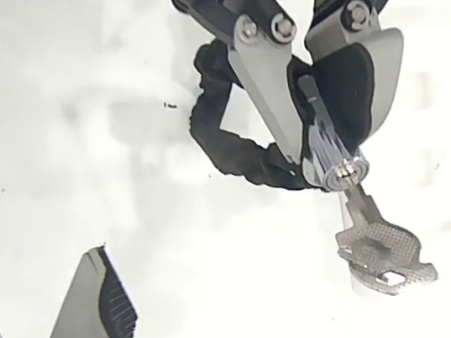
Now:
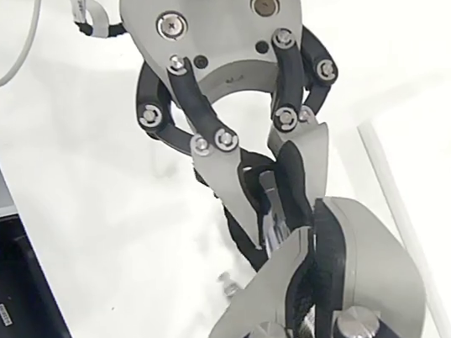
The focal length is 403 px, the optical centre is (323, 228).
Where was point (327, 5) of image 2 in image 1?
out of view
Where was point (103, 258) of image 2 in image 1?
out of view
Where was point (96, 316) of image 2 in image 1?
out of view
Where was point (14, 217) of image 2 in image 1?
out of view
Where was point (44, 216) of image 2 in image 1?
out of view
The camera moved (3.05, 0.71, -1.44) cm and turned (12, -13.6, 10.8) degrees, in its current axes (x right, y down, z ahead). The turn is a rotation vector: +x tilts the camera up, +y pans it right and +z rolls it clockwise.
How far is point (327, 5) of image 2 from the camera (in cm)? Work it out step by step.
Same point in image 1: out of view, so can't triangulate
Estimated depth ≈ 47.2 cm
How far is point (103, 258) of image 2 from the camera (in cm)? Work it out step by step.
Same point in image 1: out of view, so can't triangulate
Estimated depth ≈ 42.4 cm
